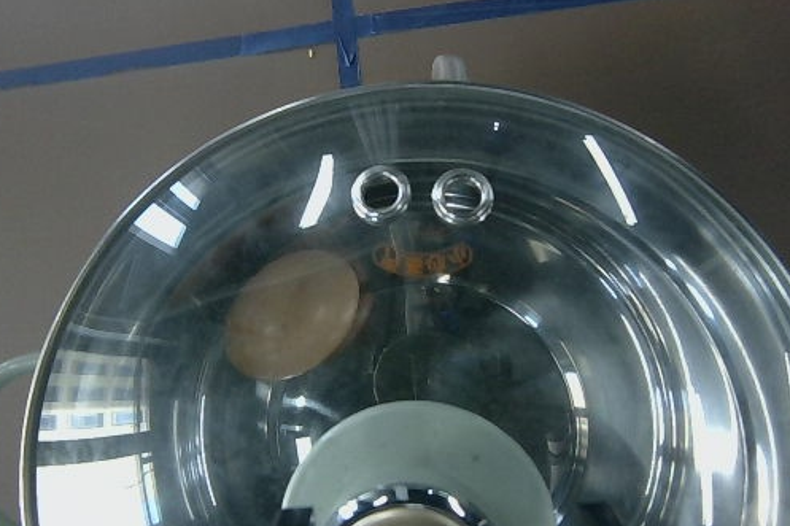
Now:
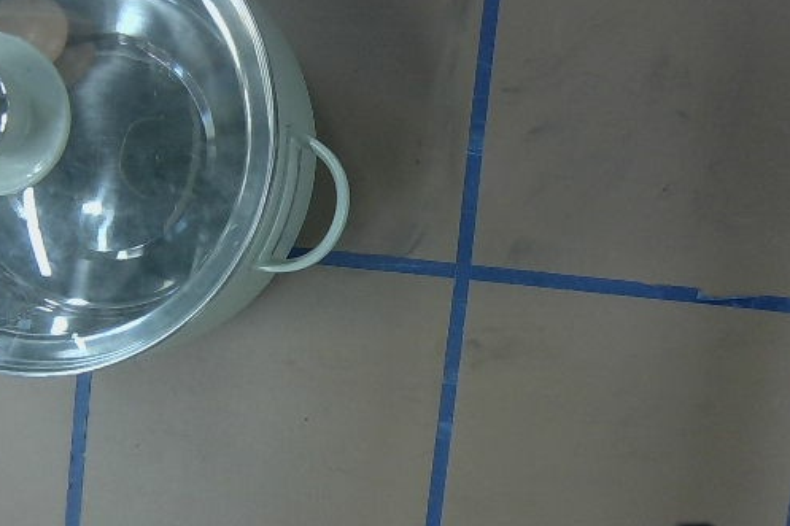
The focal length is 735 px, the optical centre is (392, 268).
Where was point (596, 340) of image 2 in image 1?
out of view
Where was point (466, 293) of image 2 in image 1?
out of view
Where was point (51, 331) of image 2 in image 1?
out of view
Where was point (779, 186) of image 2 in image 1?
out of view
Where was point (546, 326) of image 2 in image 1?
out of view
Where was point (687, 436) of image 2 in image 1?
out of view
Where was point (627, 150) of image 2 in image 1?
out of view
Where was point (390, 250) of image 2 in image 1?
out of view
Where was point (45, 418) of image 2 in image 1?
out of view
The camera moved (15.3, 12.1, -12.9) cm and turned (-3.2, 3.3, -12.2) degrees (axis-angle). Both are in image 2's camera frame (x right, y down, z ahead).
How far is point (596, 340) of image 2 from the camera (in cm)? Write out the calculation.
In image 1: out of view, so can't triangulate
Estimated depth ~ 47.9 cm
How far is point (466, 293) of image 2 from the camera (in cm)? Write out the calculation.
In image 1: out of view, so can't triangulate
Estimated depth ~ 47.9 cm
